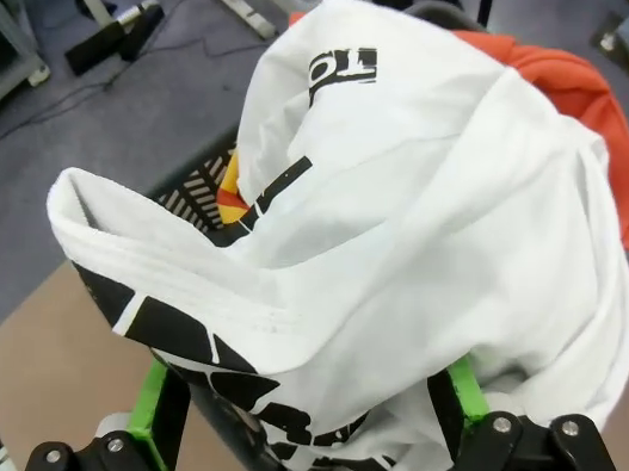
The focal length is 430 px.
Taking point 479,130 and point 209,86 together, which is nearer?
point 479,130

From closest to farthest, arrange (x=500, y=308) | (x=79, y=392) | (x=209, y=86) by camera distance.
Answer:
(x=500, y=308) < (x=79, y=392) < (x=209, y=86)

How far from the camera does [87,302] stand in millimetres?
365

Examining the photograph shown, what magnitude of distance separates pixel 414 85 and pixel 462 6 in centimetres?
180.2

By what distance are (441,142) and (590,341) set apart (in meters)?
0.09

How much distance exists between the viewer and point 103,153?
144.8cm

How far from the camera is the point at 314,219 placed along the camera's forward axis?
13.0 cm

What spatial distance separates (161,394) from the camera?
115mm

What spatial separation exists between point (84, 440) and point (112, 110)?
1474mm

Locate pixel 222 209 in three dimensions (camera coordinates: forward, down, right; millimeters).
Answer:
(267, -16, -57)

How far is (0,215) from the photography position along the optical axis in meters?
1.41

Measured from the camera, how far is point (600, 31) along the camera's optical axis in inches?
60.16

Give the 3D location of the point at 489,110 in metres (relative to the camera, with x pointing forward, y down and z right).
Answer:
(0.125, -0.039, 0.055)

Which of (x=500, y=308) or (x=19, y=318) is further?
(x=19, y=318)

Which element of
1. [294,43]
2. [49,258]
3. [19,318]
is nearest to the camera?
[294,43]

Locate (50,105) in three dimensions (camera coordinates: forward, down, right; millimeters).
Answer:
(1553, -554, -1119)

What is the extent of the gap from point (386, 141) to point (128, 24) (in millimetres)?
1918

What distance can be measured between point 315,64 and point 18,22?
2213 millimetres

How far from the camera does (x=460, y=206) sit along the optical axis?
112 millimetres

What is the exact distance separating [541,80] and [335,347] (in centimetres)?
23.2

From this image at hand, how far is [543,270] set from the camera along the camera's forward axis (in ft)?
0.40

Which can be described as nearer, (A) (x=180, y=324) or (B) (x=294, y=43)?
(A) (x=180, y=324)

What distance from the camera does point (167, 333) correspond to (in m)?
0.09
